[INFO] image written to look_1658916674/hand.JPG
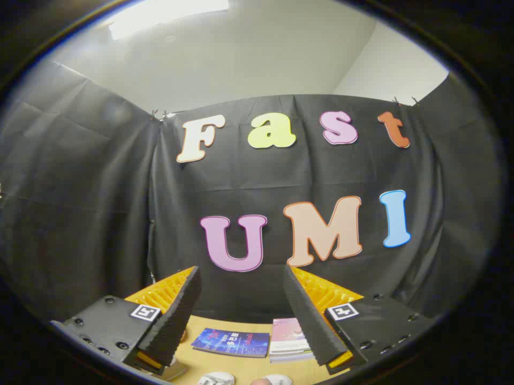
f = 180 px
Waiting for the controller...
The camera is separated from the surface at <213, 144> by 821 mm.
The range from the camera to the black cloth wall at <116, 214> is 624 mm.
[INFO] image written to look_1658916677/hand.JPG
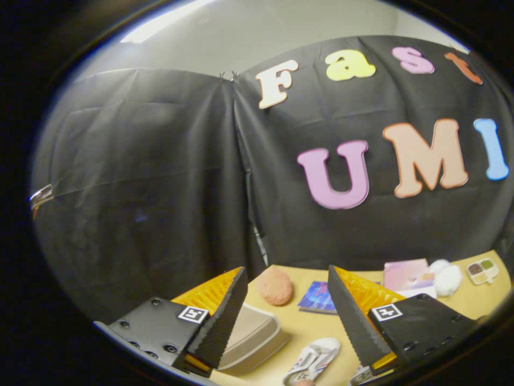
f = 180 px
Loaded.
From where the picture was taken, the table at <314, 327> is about 330 mm away.
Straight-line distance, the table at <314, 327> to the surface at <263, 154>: 842 mm.
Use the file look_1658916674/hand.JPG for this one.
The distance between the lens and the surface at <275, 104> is 820 mm.
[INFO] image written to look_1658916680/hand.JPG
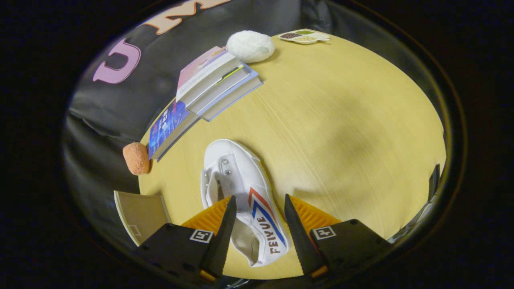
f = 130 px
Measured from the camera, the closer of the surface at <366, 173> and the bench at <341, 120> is the surface at <366, 173>.
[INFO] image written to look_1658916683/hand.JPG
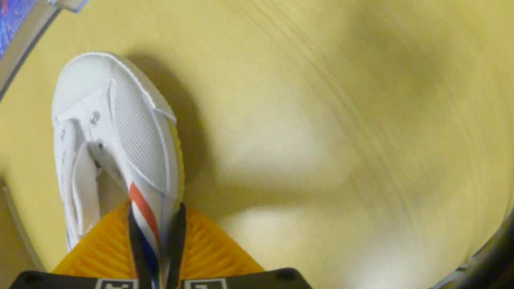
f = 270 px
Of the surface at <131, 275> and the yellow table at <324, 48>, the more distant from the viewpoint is the yellow table at <324, 48>.
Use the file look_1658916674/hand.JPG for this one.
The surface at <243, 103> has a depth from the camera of 857 mm.
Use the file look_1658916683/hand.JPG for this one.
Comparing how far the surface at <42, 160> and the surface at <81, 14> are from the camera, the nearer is the surface at <81, 14>.
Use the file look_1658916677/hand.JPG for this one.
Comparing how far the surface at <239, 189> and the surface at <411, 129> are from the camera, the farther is the surface at <239, 189>.
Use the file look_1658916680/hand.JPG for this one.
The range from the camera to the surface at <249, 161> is 173 mm.
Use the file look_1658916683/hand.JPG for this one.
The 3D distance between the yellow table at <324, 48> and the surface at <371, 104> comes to 47 mm.
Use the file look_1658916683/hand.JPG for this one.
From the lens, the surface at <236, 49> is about 164 mm away.
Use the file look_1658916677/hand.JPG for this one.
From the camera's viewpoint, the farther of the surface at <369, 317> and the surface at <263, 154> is the surface at <263, 154>.
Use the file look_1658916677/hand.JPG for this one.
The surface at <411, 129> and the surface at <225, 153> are 854 mm apart.
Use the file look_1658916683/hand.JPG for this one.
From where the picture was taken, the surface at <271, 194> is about 167 mm away.
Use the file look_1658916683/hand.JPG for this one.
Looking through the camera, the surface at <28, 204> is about 250 mm away.
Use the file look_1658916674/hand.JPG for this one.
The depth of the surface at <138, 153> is 798 mm.
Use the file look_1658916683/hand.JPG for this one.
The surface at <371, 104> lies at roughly 147 mm from the camera.
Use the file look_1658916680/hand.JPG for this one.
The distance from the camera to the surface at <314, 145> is 179 mm.
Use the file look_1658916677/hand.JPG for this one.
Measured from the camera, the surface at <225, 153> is 891 mm away.
